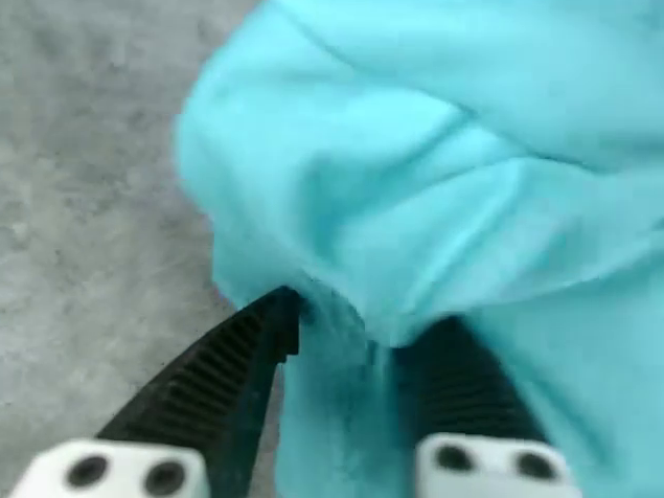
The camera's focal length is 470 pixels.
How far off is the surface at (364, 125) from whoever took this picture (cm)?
Around 10.8 cm.
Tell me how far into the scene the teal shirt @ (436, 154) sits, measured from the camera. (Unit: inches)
Its depth is about 4.3 in.
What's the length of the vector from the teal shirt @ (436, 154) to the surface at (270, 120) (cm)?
approx 3.9 cm
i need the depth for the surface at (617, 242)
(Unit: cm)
Maybe 11.1 cm.
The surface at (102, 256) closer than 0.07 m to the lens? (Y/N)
N
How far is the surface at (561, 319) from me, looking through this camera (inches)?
Somewhere near 4.7 in.
